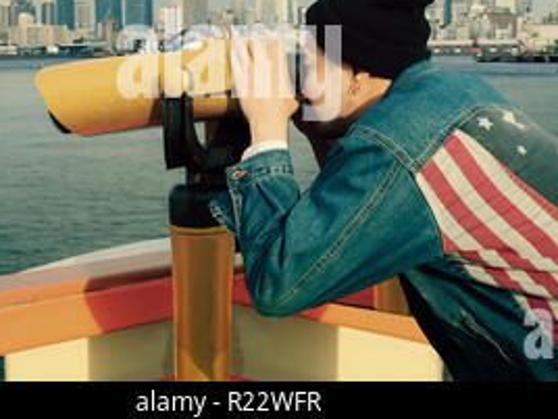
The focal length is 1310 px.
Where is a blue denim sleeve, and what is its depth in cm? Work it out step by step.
Position in the image: (325, 226)
Opposite edges: (223, 226), (429, 213)
Apparent span = sqrt((429 - 223)**2 + (226 - 213)**2) = 206 px
True span ~ 36.0 cm
Distance from the camera = focal length * true span / apparent span = 1310 * 36.0 / 206 = 228.9 cm
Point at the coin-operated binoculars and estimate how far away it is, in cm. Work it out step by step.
Position in the image: (203, 165)
Opposite edges: (136, 57), (227, 378)
Apparent span = sqrt((227 - 136)**2 + (378 - 57)**2) = 334 px
True span ~ 71.0 cm
Distance from the camera = focal length * true span / apparent span = 1310 * 71.0 / 334 = 278.5 cm
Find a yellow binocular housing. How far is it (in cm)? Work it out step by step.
Position in the image: (136, 88)
Opposite edges: (44, 101), (230, 76)
Apparent span = sqrt((230 - 44)**2 + (101 - 76)**2) = 188 px
True span ~ 39.3 cm
Distance from the camera = focal length * true span / apparent span = 1310 * 39.3 / 188 = 273.8 cm
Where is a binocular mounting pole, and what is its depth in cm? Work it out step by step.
Position in the image: (200, 240)
Opposite edges: (190, 96), (203, 380)
Apparent span = sqrt((203 - 190)**2 + (380 - 96)**2) = 284 px
True span ~ 61.9 cm
Distance from the camera = focal length * true span / apparent span = 1310 * 61.9 / 284 = 285.5 cm
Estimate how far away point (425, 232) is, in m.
2.27
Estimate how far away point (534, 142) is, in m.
2.30
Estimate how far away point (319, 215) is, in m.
2.29
